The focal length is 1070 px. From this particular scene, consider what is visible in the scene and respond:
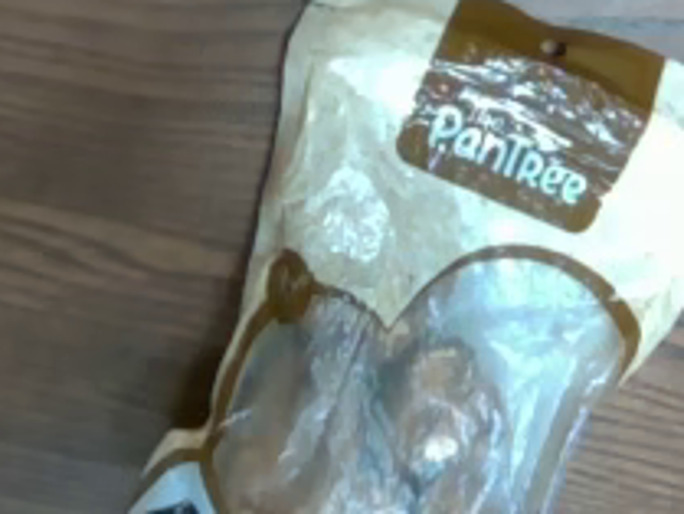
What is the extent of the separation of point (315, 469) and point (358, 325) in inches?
1.77

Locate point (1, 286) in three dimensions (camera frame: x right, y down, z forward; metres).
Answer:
(-0.110, 0.009, 0.353)

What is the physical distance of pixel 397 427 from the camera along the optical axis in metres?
0.326

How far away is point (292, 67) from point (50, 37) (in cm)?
7.8

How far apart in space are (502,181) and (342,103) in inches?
2.19

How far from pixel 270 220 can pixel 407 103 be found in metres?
0.056

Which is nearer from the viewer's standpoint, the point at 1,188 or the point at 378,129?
the point at 378,129

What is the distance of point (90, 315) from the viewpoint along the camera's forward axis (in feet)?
1.162

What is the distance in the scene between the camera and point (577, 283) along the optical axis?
33.8 centimetres

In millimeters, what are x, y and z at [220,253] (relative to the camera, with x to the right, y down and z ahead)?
(-39, -1, 352)

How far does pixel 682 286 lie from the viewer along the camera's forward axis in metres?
0.342

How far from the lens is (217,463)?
33.0 cm

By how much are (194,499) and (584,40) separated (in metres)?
0.190

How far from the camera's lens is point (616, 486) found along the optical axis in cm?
36.4

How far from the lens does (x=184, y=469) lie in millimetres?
336

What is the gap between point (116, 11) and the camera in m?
0.341

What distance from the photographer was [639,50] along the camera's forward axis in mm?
340

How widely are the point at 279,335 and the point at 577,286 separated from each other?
96 mm

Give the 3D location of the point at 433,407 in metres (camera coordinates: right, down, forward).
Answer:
(0.029, 0.046, 0.329)
